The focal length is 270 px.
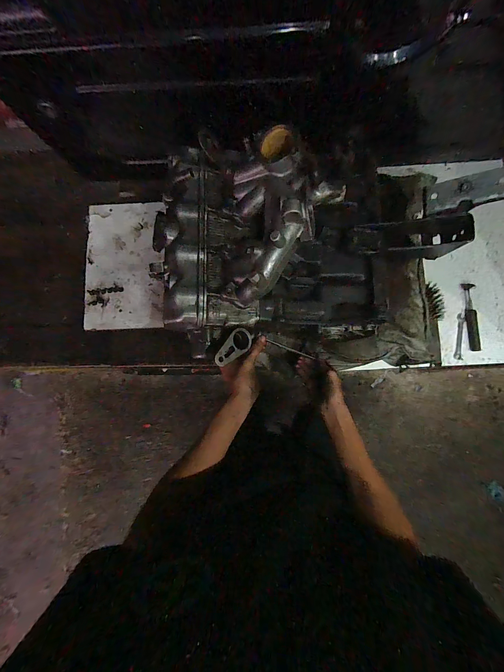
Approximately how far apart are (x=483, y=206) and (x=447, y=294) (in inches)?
9.79

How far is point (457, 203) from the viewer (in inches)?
16.29

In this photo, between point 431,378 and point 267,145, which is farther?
point 431,378

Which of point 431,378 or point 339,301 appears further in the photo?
point 431,378

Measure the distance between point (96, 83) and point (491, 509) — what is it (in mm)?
1984

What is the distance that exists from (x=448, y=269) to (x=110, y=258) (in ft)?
2.938

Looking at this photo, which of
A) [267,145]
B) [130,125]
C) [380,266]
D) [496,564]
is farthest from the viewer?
[496,564]

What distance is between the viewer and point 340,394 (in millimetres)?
509

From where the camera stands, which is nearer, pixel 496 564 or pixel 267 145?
pixel 267 145

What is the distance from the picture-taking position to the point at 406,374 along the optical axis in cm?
125.4

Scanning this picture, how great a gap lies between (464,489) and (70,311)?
1.715 metres

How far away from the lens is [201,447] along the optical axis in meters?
0.432

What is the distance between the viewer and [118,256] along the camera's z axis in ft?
2.361

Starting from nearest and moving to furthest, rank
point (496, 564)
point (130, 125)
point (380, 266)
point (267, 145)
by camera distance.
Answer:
point (267, 145), point (380, 266), point (130, 125), point (496, 564)

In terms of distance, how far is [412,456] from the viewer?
1.250 metres

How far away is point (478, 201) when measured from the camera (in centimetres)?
40.3

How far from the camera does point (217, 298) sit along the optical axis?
42.3 cm

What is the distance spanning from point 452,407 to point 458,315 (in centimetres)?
78.8

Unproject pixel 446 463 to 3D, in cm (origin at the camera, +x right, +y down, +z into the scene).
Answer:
(89.3, 58.5, 122.2)

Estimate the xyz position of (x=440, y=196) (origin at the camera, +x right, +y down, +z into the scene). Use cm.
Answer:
(29.5, -21.9, 41.6)

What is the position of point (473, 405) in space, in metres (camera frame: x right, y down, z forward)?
(1.016, 0.318, 1.220)

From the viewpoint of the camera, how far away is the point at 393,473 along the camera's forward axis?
123.7 cm

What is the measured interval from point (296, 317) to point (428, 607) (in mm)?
438
